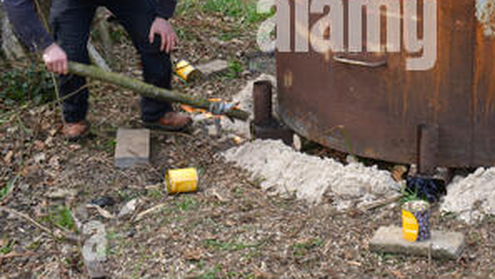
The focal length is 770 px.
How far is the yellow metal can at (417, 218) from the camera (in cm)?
325.2
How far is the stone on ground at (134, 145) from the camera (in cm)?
430.9
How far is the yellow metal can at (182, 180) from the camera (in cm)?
392.2
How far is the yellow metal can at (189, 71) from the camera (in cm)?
557.8
